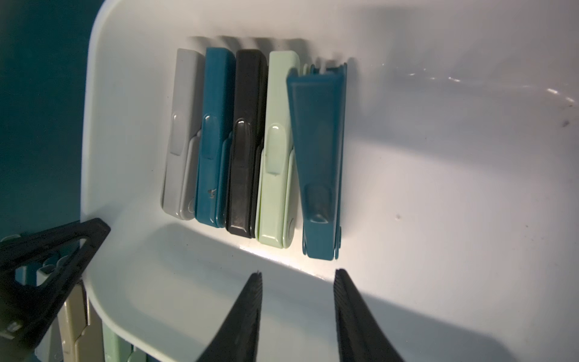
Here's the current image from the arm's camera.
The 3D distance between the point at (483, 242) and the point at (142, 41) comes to 285 millimeters.
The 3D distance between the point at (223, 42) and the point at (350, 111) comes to 118 millimeters.
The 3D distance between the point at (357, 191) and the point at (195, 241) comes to 171 millimeters.
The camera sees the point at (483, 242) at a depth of 145 millimeters.
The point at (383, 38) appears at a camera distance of 128 millimeters.
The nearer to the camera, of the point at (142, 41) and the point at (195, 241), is the point at (142, 41).
